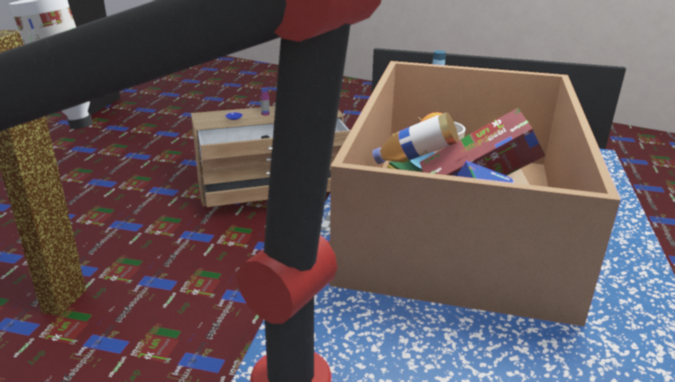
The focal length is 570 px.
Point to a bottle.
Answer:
(418,140)

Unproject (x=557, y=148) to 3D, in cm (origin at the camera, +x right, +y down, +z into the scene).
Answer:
(46.8, -9.0, 121.4)

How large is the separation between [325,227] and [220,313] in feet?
3.929

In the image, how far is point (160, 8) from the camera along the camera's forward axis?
463mm

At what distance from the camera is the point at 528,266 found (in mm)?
843

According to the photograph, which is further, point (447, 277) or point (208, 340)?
point (208, 340)

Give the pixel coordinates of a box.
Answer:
(489, 148)

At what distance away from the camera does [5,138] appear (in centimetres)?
179.4

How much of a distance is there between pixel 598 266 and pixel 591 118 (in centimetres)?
87.5

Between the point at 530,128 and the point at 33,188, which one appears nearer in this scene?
the point at 530,128

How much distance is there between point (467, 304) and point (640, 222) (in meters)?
0.487

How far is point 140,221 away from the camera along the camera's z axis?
8.971 ft

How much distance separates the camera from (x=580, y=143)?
99.4 cm

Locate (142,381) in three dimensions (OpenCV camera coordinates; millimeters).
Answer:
(-635, 619, 1856)

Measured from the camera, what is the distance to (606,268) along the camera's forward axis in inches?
39.52

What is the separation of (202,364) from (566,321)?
1.381m

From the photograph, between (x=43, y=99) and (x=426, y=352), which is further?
(x=426, y=352)

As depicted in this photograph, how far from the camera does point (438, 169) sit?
1028mm

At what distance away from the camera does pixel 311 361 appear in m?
0.701
